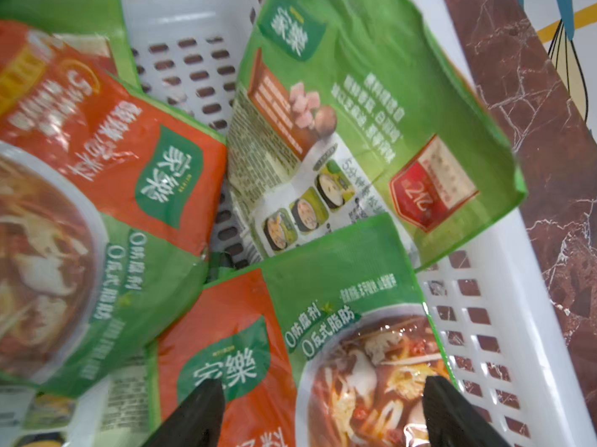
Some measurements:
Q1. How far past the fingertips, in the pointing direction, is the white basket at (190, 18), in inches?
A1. It's 5.3 in.

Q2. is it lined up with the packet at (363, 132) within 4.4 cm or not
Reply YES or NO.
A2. NO

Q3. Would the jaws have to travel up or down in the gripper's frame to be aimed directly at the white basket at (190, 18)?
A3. Go up.

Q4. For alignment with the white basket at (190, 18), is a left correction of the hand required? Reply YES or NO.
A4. YES

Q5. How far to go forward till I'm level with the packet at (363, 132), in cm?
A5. Estimated 4.5 cm.

